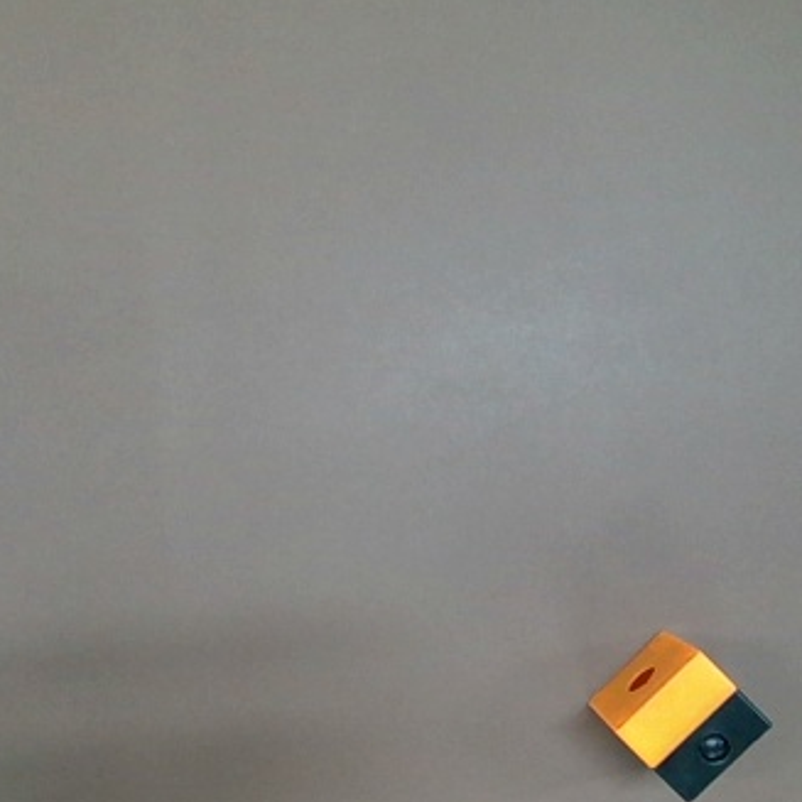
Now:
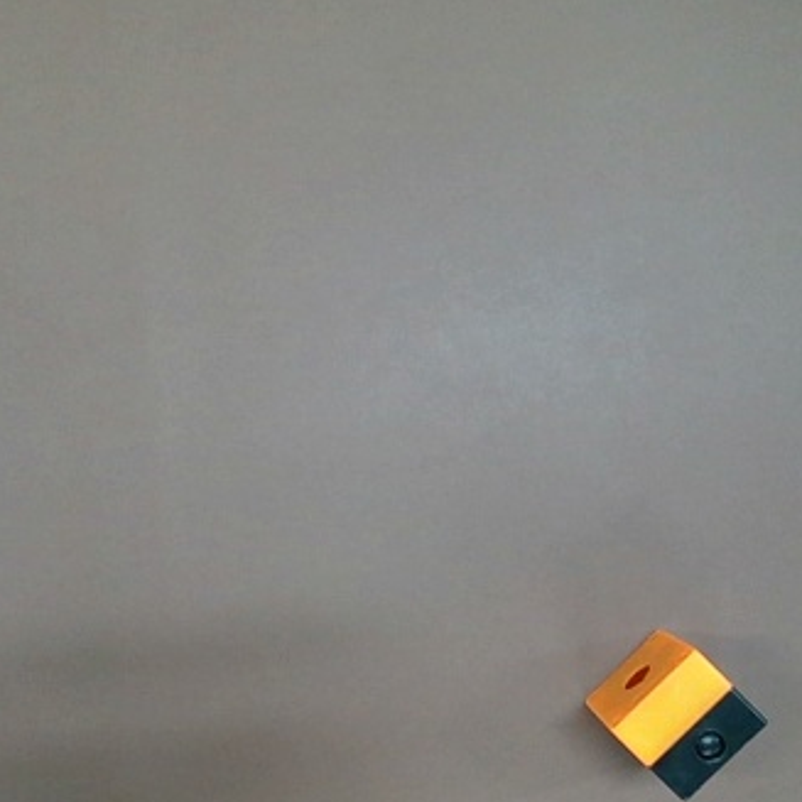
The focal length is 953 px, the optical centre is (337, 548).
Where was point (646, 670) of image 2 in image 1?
[650, 672]
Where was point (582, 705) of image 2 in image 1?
[586, 706]
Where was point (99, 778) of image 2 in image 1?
[102, 778]
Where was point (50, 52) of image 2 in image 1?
[57, 51]
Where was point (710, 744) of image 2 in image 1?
[714, 746]
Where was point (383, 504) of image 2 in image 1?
[388, 504]
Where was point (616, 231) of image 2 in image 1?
[622, 233]
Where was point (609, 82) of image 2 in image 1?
[616, 84]
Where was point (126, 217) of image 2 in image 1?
[132, 216]
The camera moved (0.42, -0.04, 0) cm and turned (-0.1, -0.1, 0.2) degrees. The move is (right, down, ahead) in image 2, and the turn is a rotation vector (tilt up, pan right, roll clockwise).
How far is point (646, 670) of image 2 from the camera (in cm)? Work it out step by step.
Match in image 1: (650, 672)
Lens distortion: small
Corrected for the turn = (650, 672) rotated by (0.1, 0.1, -0.2) degrees = (652, 669)
Shift in x = 652 - 646 = 6 px, too small to triangulate
Estimated depth ≈ 60.8 cm
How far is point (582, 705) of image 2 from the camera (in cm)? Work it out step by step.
Match in image 1: (586, 706)
Lens distortion: small
Corrected for the turn = (586, 706) rotated by (0.1, 0.1, -0.2) degrees = (588, 703)
Shift in x = 588 - 582 = 6 px, too small to triangulate
Estimated depth ≈ 65.4 cm
